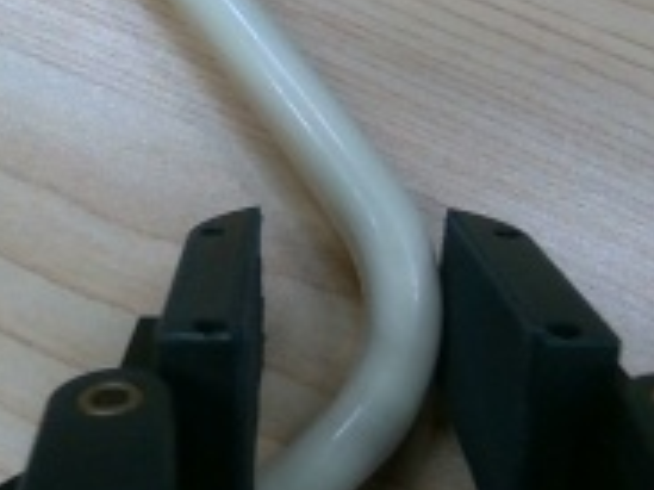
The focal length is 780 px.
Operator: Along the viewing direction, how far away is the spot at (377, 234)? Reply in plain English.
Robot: Roughly 0.09 meters.
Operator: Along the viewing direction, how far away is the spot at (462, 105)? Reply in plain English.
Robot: Roughly 0.13 meters.
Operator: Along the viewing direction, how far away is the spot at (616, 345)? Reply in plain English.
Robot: Roughly 0.07 meters.
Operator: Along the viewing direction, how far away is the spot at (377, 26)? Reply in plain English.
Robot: Roughly 0.13 meters.
